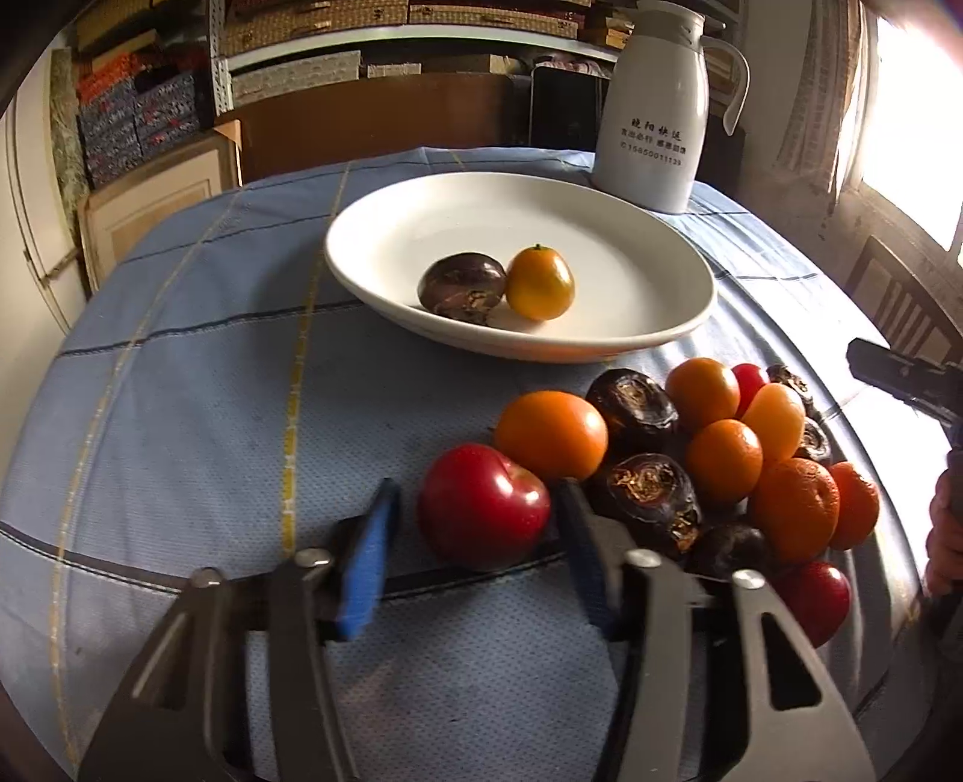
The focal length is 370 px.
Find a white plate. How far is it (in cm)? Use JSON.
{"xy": [643, 283], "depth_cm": 23.6}
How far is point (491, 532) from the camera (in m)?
0.097
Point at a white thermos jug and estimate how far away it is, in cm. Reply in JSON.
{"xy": [656, 104], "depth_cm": 28.9}
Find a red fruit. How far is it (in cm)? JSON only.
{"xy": [483, 509], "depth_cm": 9.7}
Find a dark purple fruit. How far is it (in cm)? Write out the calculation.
Position in the image: (463, 286)
Endpoints: (423, 275), (502, 295)
Size in the image = sqrt((502 - 423)^2 + (295 - 275)^2) = 81 px
Physical size: about 3.7 cm
Distance from the camera = focal length * physical size / size in the image = 370 * 3.7 / 81 = 16.9 cm
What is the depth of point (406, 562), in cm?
11.8
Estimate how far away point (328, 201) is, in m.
0.339
